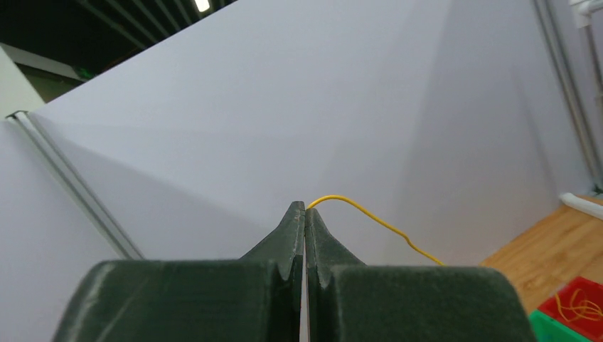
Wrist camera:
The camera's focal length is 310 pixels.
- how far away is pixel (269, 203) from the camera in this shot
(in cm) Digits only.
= 76.0
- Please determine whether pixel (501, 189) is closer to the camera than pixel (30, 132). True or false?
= false
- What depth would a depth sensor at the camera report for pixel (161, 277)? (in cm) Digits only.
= 3.4
